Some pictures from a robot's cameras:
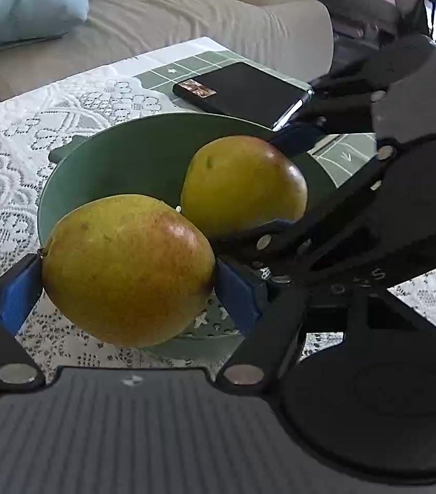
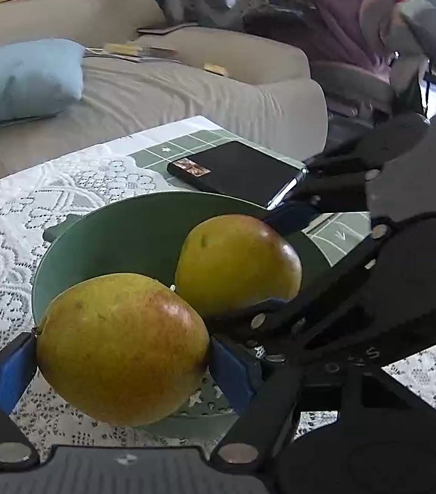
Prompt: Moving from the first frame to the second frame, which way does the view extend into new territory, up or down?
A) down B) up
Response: B

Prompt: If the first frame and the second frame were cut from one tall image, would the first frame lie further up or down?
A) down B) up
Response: A

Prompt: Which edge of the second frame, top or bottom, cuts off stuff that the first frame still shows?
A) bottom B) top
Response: A

